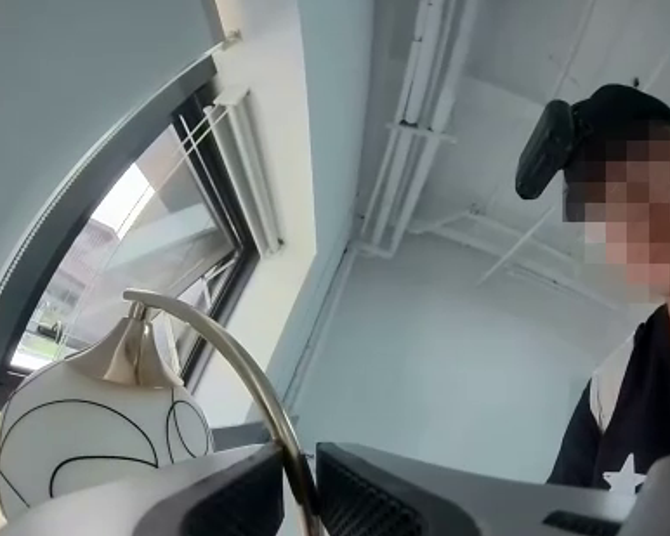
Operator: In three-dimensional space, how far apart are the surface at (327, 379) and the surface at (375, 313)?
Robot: 73.1 cm
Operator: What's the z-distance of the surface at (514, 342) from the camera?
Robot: 229.1 cm
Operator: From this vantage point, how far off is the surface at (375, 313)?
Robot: 233.7 cm
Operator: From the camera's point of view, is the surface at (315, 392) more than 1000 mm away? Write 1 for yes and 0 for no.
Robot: 1
